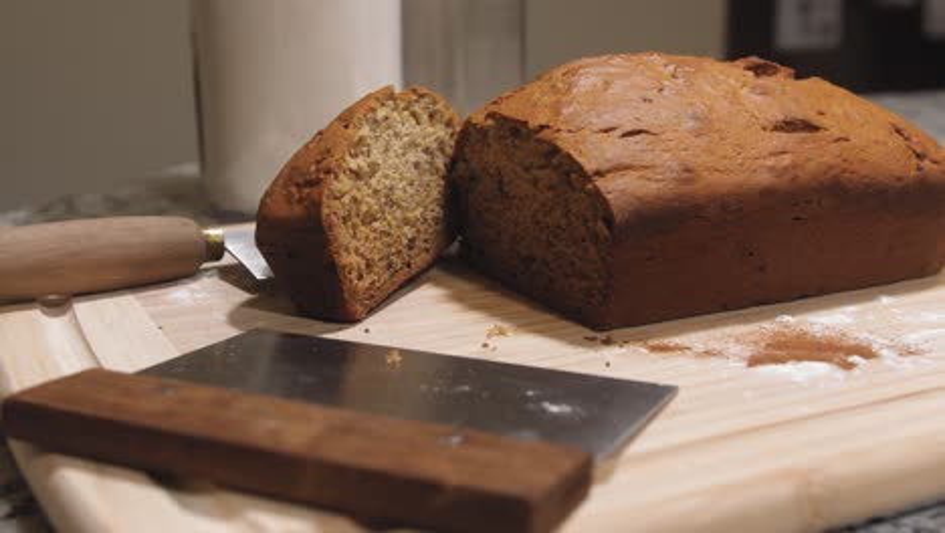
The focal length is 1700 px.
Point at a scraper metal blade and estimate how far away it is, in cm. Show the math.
Location: (431, 386)
Edge pixels: (148, 370), (653, 414)
Apparent span = √((653 - 148)² + (414 - 370)²) = 507 px
Actual span ≈ 14.7 cm
Depth = focal length × actual span / apparent span = 1700 × 14.7 / 507 = 49.3 cm
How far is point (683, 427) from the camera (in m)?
0.480
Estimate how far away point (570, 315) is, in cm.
58.2
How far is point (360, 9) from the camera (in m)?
0.715
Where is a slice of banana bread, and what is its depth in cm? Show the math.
Location: (362, 204)
Edge pixels: (297, 307), (433, 93)
Apparent span = √((433 - 297)² + (307 - 93)²) = 254 px
Actual span ≈ 8.7 cm
Depth = focal length × actual span / apparent span = 1700 × 8.7 / 254 = 58.2 cm
